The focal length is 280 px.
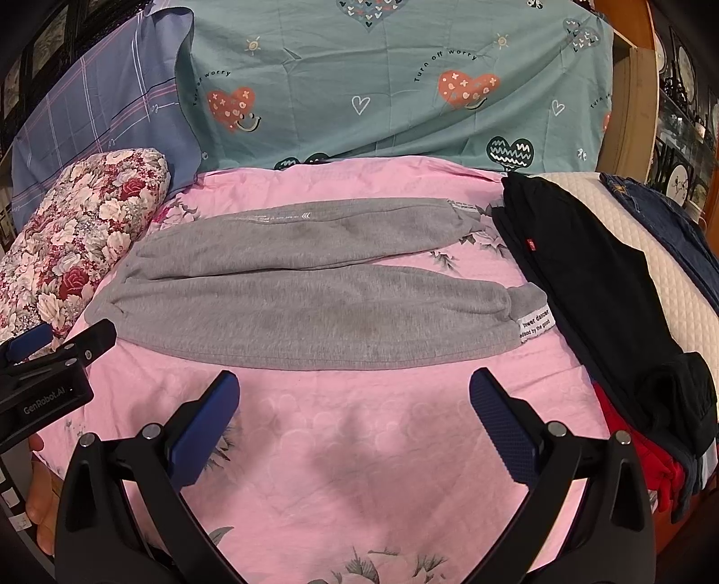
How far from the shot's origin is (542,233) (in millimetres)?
390

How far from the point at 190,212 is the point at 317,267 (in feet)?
1.309

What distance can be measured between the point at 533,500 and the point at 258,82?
77.9 cm

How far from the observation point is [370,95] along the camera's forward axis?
53.4 cm

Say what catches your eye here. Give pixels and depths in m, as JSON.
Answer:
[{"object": "white cuff tag", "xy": [535, 325], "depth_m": 0.293}]

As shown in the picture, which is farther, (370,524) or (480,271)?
(480,271)

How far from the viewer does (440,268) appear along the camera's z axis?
1.354 feet

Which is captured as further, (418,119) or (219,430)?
(418,119)

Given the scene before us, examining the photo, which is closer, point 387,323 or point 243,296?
point 387,323

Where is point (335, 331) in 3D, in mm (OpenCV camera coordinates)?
(-24, 43, 313)

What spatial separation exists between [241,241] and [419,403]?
0.370m

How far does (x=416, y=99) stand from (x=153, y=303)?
683 millimetres

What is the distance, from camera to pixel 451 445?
21.8cm

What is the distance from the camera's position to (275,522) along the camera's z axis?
159mm

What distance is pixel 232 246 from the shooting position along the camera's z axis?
406mm

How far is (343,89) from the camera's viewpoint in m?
0.525

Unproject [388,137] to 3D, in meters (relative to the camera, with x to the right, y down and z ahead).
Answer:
(0.078, -0.378, 0.591)

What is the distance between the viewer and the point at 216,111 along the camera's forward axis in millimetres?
558
